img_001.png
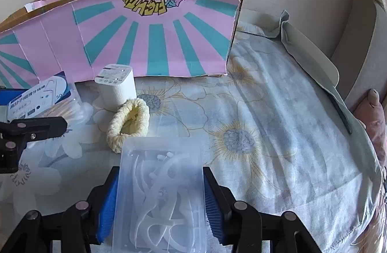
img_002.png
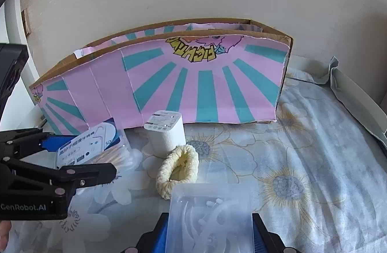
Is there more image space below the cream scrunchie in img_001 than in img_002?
Yes.
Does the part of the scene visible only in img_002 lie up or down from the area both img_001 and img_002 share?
Up.
